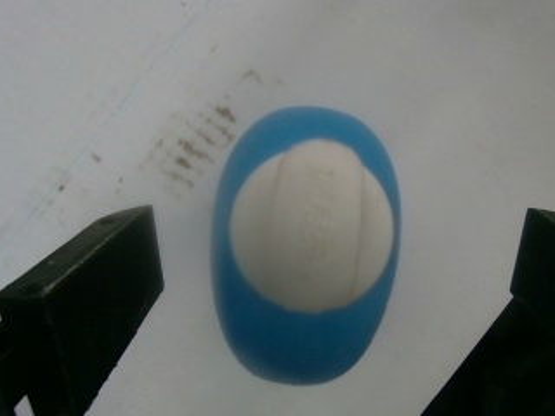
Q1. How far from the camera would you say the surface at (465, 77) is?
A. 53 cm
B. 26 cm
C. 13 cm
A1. B.

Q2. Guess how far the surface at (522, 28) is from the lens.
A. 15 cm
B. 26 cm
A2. B.

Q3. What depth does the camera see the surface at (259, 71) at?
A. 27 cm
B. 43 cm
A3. A.

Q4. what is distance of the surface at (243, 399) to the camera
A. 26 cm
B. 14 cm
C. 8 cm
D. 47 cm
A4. A.

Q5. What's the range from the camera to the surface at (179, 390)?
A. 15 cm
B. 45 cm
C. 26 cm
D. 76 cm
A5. C.

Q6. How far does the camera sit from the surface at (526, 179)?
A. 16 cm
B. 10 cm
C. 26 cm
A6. C.

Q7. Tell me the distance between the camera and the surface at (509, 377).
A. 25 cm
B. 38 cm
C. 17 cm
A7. A.

